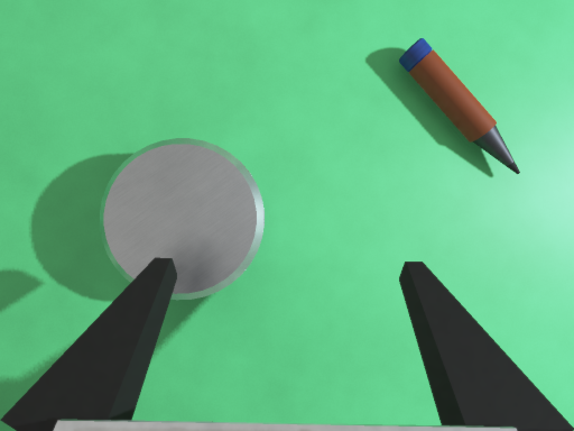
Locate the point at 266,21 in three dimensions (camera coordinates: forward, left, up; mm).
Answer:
(212, 13, 124)

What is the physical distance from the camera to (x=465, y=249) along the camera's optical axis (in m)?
0.217

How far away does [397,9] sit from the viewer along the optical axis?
0.716 feet

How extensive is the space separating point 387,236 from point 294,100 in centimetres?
10.5

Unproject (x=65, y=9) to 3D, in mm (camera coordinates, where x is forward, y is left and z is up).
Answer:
(203, 136, 126)

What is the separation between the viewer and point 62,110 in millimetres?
201

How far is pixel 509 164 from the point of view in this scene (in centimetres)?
20.9

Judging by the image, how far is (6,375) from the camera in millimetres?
194

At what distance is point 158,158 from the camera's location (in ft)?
0.558

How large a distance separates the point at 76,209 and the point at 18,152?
0.048 metres

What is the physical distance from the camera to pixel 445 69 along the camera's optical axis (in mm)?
200

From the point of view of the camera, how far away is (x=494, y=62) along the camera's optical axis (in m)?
0.222

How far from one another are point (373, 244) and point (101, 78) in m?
0.198

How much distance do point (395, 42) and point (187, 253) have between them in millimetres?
186

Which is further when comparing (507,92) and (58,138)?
(507,92)
